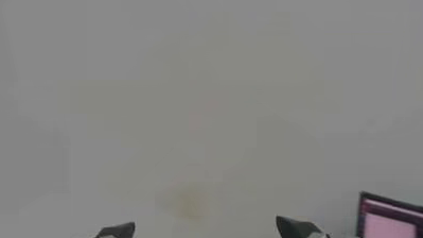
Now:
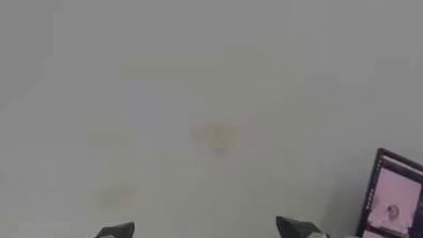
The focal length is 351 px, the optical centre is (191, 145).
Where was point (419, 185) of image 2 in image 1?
[411, 226]
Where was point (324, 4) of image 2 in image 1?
[282, 50]
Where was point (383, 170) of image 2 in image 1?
[368, 215]
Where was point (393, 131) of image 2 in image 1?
[376, 168]
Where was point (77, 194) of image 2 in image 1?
out of view
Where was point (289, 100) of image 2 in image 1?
[259, 151]
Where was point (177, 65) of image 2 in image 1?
[135, 132]
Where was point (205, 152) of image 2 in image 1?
[175, 219]
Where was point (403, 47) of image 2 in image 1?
[370, 81]
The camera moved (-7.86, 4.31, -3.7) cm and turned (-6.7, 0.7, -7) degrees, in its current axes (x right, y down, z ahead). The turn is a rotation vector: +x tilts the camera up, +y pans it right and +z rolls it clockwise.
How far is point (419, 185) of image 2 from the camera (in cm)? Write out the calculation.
In image 1: (411, 226)
Lens distortion: small
With the camera's turn undone = (411, 226) rotated by (6.7, -0.7, 7) degrees = (391, 208)
Disparity in x = 391 - 419 = -28 px
Pixels from centre = 391 - 191 = 200 px
Depth = (focal length * move right - pixels from centre * move ahead) / disparity = (351 * (-7.86) - 200 * (-3.7)) / (-28) = (-2758.86 - (-740)) / (-28) = -2018.86 / (-28) = 72.1 cm
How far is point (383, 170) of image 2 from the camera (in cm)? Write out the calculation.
In image 1: (368, 215)
Lens distortion: small
With the camera's turn undone = (368, 215) rotated by (6.7, -0.7, 7) degrees = (352, 193)
Disparity in x = 352 - 383 = -31 px
Pixels from centre = 352 - 191 = 161 px
Depth = (focal length * move right - pixels from centre * move ahead) / disparity = (351 * (-7.86) - 161 * (-3.7)) / (-31) = (-2758.86 - (-595.7)) / (-31) = -2163.16 / (-31) = 69.8 cm
